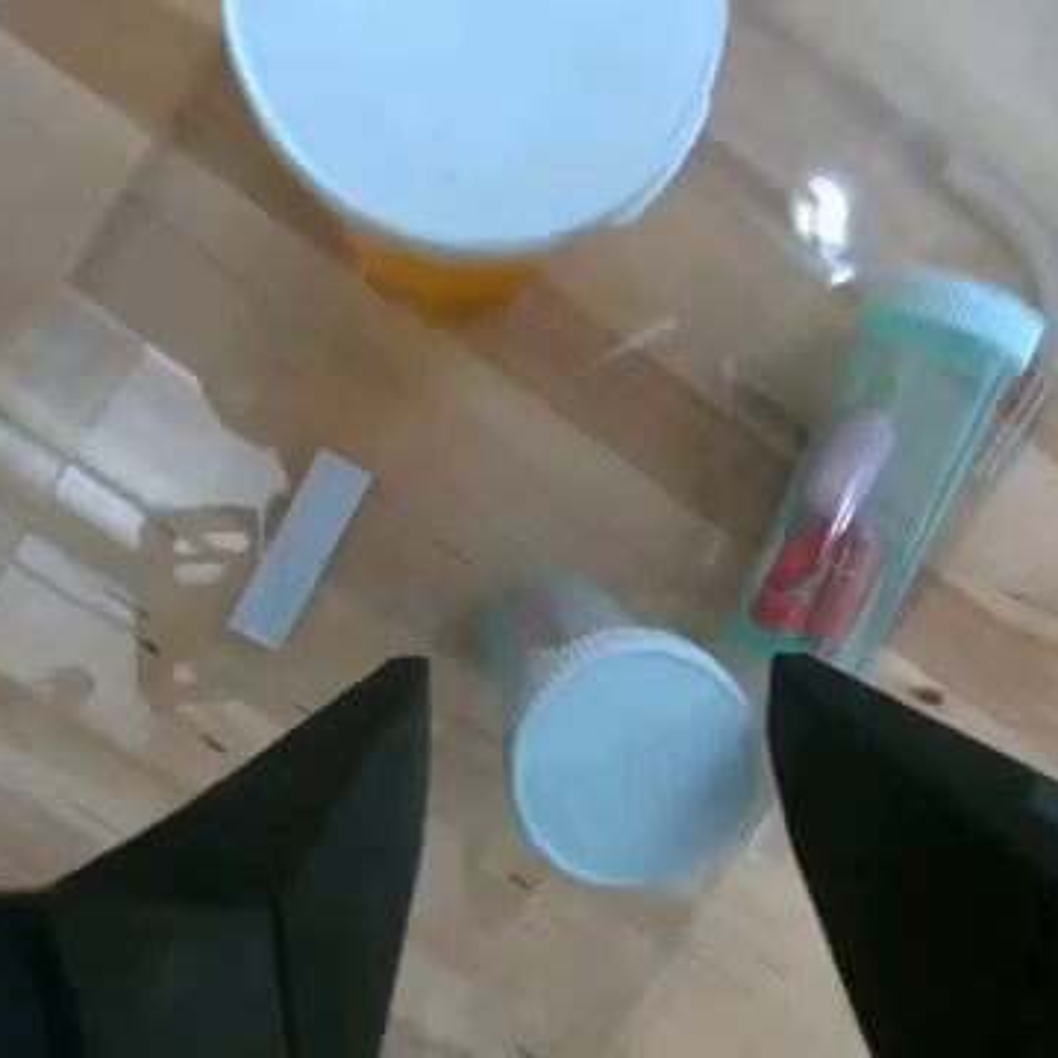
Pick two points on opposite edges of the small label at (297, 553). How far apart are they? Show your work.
Physical size ≈ 3.2 cm
Endpoints: (253, 638), (346, 462)
Size in pixels = sqrt((346 - 253)^2 + (638 - 462)^2) = 199 px
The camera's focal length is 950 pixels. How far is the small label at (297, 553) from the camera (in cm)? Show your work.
Distance = focal length * physical size / size in pixels = 950 * 3.2 / 199 = 15.3 cm
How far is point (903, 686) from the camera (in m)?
0.170
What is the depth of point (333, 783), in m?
0.073
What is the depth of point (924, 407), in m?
0.157
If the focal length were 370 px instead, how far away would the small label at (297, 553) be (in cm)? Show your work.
Distance = focal length * physical size / size in pixels = 370 * 3.2 / 199 = 5.9 cm
